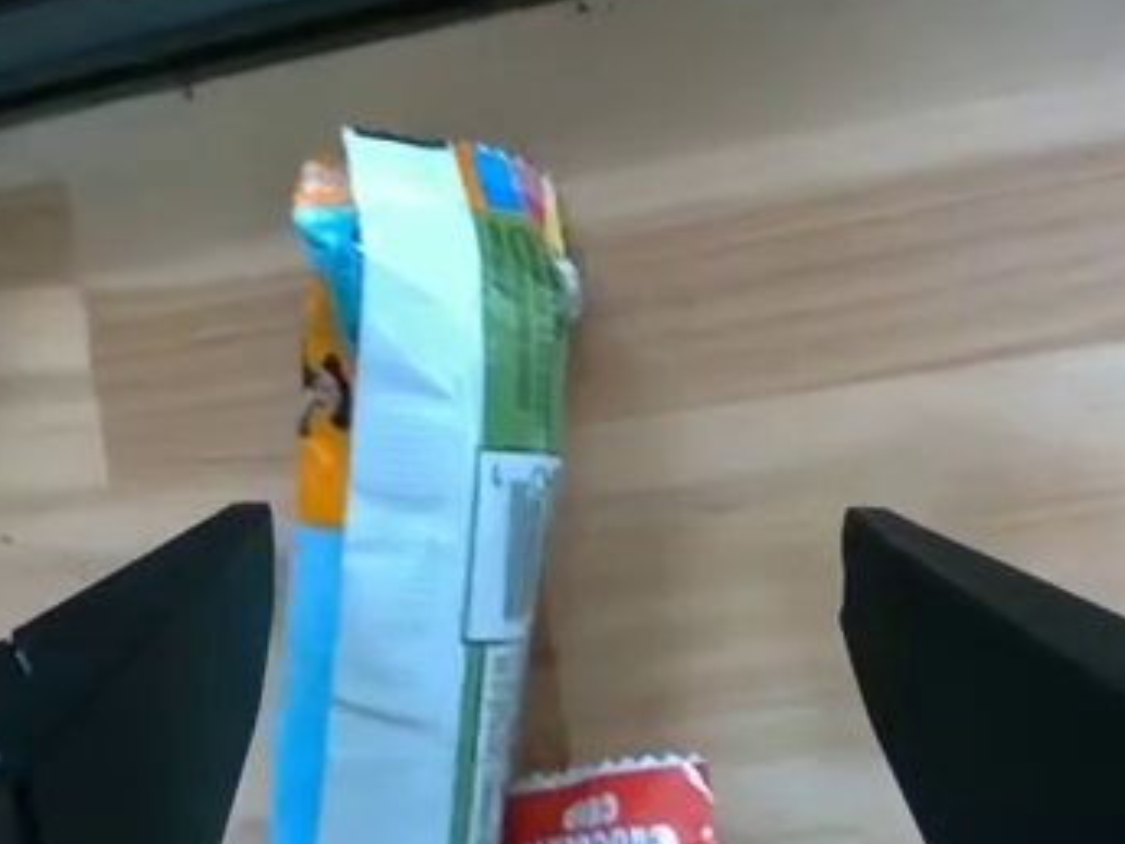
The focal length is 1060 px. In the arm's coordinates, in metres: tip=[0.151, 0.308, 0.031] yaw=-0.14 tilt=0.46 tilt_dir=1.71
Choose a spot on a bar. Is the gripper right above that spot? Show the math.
Bar: at (423, 538)
Where the gripper would land: (568, 534)
Offset right in the image ~ -0.013 m
Offset up in the image ~ 0.001 m
Image right, in the arm's axes = (cos(yaw), sin(yaw)) = (cos(-0.14), sin(-0.14)) = (0.990, -0.140)
Image up, in the arm's axes = (-sin(yaw), cos(yaw)) = (0.140, 0.990)
Move = offset right * image right + offset up * image up = -0.013 * (0.990, -0.140) + 0.001 * (0.140, 0.990) = (-0.013, 0.003) m
Goal = tip + move = (0.151, 0.308) + (-0.013, 0.003) = (0.138, 0.311) m
Length of the move = sqrt((-0.013)**2 + 0.003**2) = 0.013 m
Lined up (within 0.02 m)? 0.013 < 0.02, so yes
